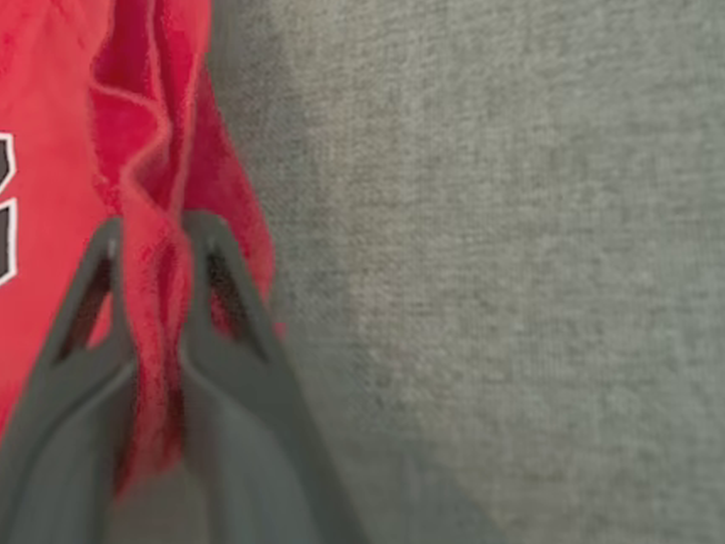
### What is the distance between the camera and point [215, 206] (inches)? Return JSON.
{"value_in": 4.7}

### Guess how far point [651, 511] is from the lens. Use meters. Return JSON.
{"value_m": 0.102}

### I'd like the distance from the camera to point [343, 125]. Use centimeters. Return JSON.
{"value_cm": 12.9}

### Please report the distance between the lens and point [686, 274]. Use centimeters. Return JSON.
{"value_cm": 10.8}

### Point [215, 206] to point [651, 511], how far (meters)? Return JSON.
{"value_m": 0.062}

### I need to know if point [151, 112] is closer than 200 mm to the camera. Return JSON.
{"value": true}

